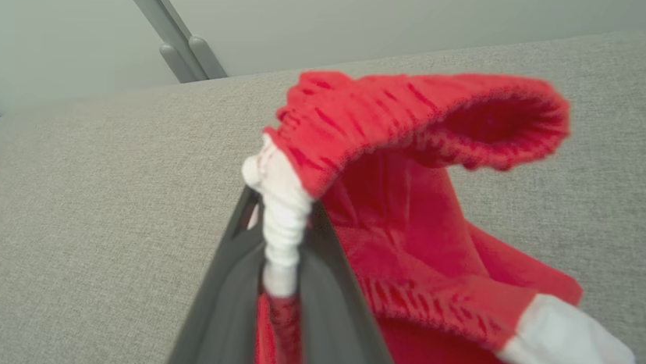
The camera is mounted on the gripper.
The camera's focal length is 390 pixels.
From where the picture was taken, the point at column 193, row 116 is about 0.36 metres away.
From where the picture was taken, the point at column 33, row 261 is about 0.30 metres away.
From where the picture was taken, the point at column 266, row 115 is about 0.33 metres away.
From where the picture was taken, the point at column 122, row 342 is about 0.24 metres away.
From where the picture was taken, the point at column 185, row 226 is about 0.27 metres away.
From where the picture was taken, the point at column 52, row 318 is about 0.26 metres away.
